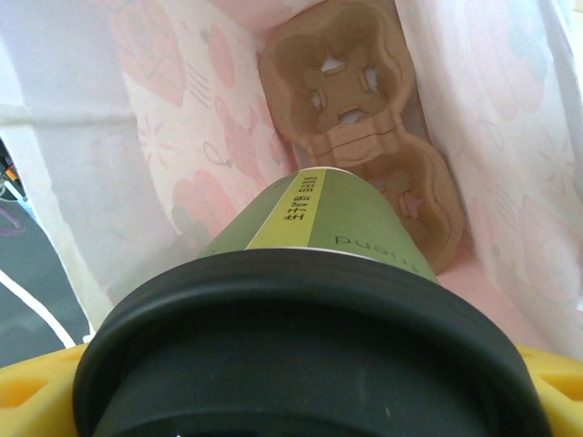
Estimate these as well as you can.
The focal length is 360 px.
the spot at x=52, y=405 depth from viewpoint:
0.061 metres
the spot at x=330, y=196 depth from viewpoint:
0.105 metres
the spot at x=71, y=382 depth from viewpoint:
0.068 metres
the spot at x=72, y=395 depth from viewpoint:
0.067 metres
